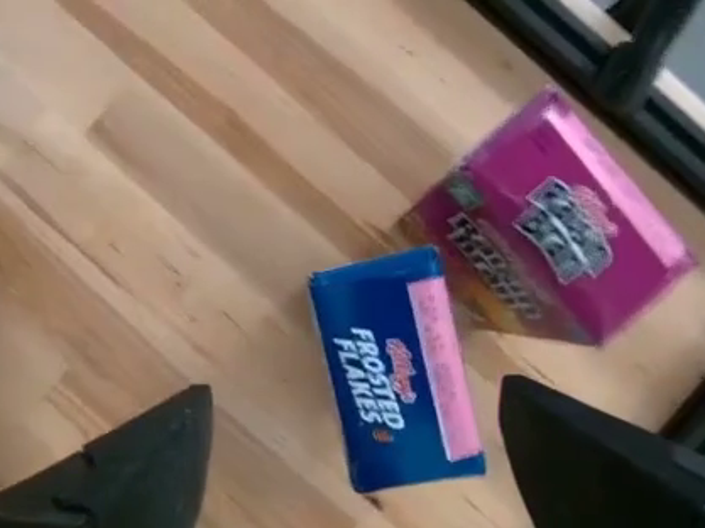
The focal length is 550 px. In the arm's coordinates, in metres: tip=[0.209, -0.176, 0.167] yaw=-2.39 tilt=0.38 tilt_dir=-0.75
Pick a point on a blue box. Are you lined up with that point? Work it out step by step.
Blue box: at (399, 390)
Going straight down, the gripper lands at: (351, 371)
Gap right in the image ~ 0.015 m
Gap up in the image ~ -0.006 m
Image right, in the arm's axes = (cos(yaw), sin(yaw)) = (cos(-2.39), sin(-2.39)) = (-0.731, -0.683)
Image up, in the arm's axes = (-sin(yaw), cos(yaw)) = (0.683, -0.731)
Move = gap right * image right + gap up * image up = 0.015 * (-0.731, -0.683) + (-0.006) * (0.683, -0.731) = (-0.015, -0.006) m
New position = tip + move = (0.209, -0.176) + (-0.015, -0.006) = (0.194, -0.182) m
Distance to move = sqrt((-0.015)**2 + (-0.006)**2) = 0.016 m
Lined up (within 0.02 m)? 0.016 < 0.02, so yes
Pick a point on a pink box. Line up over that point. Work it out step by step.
Pink box: at (551, 220)
Going straight down, the gripper lands at: (351, 371)
Gap right in the image ~ 0.060 m
Gap up in the image ~ 0.044 m
Image right, in the arm's axes = (cos(yaw), sin(yaw)) = (cos(-2.39), sin(-2.39)) = (-0.731, -0.683)
Image up, in the arm's axes = (-sin(yaw), cos(yaw)) = (0.683, -0.731)
Move = gap right * image right + gap up * image up = 0.060 * (-0.731, -0.683) + 0.044 * (0.683, -0.731) = (-0.014, -0.073) m
New position = tip + move = (0.209, -0.176) + (-0.014, -0.073) = (0.195, -0.249) m
Distance to move = sqrt((-0.014)**2 + (-0.073)**2) = 0.074 m
Lined up to begin with (within 0.02 m)? 0.074 >= 0.02, so no
